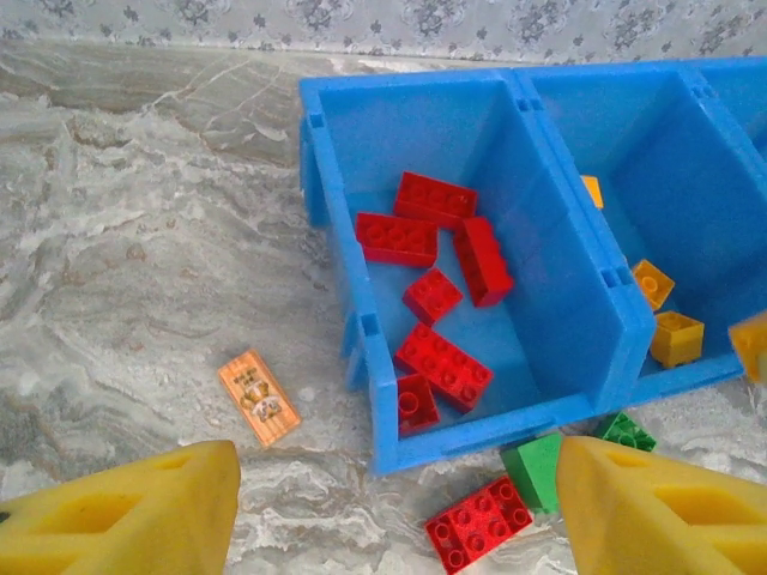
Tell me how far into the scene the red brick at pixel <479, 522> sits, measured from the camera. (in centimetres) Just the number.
28.7

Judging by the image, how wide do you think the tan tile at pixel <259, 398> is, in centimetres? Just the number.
2.8

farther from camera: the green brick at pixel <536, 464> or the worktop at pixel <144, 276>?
worktop

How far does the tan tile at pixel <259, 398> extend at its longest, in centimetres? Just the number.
6.0

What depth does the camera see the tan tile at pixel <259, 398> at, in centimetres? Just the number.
30.4

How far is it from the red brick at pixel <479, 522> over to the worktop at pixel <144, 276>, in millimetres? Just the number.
286

